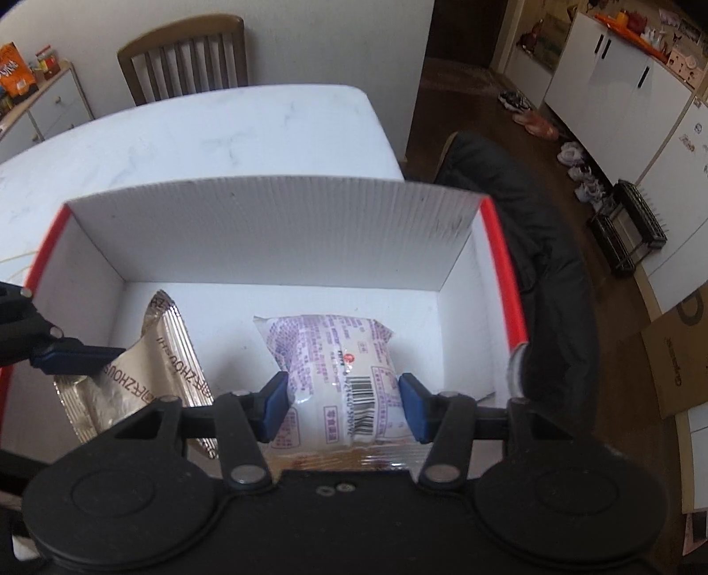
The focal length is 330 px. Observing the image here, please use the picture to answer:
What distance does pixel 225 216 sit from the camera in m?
0.19

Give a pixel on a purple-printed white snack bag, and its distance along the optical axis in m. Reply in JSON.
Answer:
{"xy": [336, 362], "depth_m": 0.134}

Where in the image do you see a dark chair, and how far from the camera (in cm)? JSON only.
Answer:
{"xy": [522, 221], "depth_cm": 27.2}

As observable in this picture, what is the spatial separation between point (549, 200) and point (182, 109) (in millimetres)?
502

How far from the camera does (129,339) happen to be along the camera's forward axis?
226 millimetres

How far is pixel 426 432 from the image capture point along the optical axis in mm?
98

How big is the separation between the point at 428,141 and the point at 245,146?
4.942 feet

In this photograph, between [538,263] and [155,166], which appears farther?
[155,166]

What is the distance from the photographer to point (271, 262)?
22.8cm

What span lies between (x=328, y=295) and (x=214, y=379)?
107mm

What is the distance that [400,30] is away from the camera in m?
0.80

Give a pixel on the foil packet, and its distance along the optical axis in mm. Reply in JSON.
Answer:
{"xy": [146, 376], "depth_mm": 134}

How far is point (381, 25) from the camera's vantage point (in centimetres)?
78.3

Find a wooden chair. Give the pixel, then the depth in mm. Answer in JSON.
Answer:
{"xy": [186, 57], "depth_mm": 786}

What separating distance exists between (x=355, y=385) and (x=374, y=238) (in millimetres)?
106

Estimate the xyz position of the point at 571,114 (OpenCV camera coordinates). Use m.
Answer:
(1.427, -1.194, 1.468)

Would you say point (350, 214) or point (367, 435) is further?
point (350, 214)

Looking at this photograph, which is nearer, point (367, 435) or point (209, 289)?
point (367, 435)

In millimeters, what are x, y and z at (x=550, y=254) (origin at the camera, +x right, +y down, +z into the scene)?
(173, -41, 240)

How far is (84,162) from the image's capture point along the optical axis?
34.2 cm

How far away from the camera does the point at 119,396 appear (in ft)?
0.41
